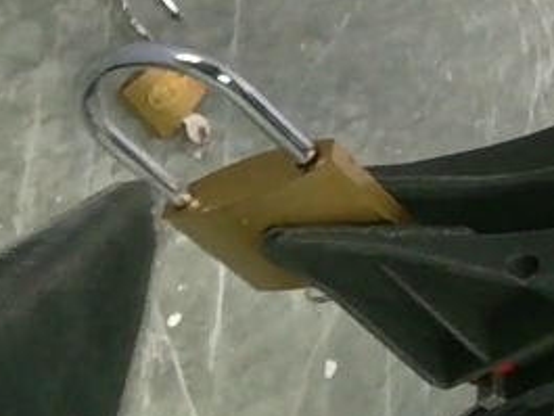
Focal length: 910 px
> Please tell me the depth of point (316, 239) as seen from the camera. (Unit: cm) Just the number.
27.5
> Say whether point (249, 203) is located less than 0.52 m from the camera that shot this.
Yes
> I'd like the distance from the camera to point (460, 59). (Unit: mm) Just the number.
620
